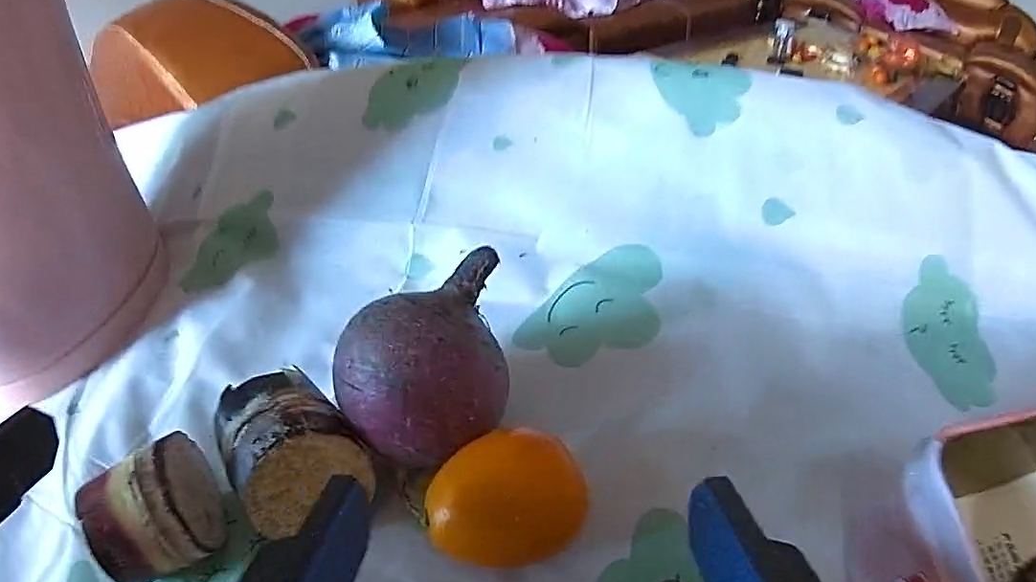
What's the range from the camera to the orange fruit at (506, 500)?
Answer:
I'd say 13.3 centimeters.
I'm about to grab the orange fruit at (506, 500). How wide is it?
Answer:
The orange fruit at (506, 500): about 3.9 centimeters.
